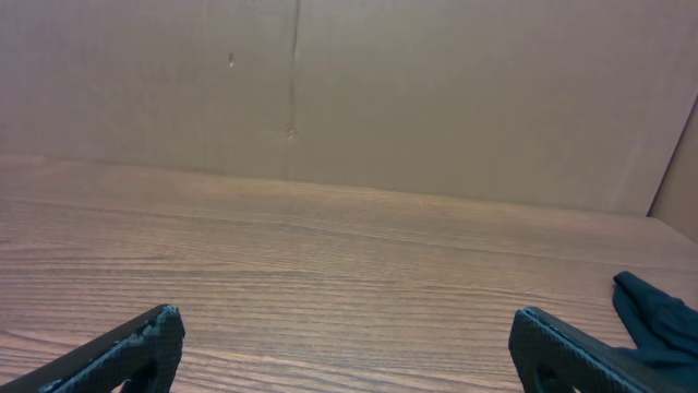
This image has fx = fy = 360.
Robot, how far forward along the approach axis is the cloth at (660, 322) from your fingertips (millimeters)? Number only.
197

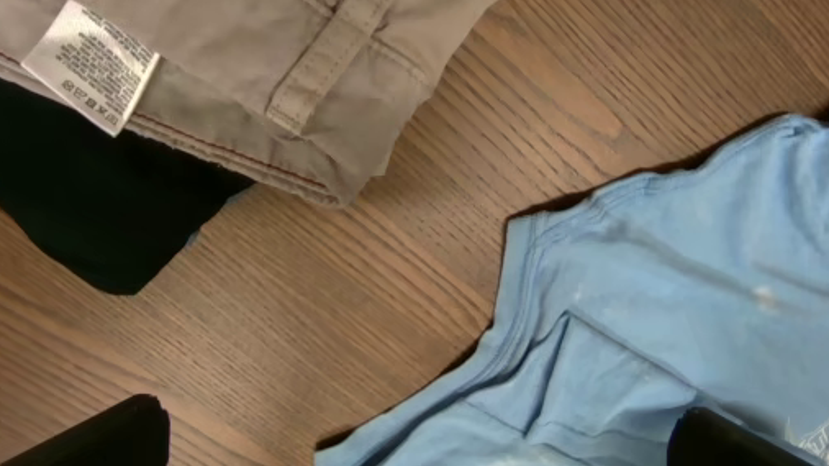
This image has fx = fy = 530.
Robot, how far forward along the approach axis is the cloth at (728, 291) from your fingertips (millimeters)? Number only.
199

